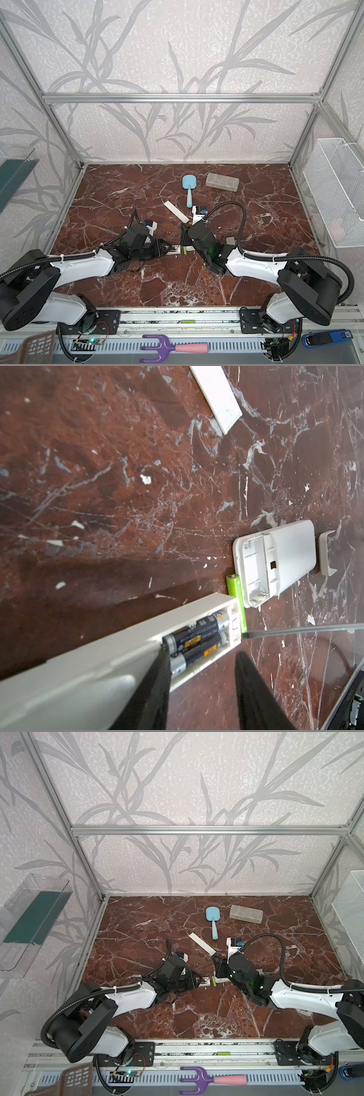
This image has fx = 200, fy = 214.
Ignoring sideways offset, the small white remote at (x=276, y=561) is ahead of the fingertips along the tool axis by 0.089 metres.
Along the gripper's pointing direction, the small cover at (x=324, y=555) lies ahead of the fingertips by 0.177 metres.
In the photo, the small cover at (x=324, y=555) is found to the right of the gripper.
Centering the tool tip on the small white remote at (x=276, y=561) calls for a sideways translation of 0.067 metres to the right.
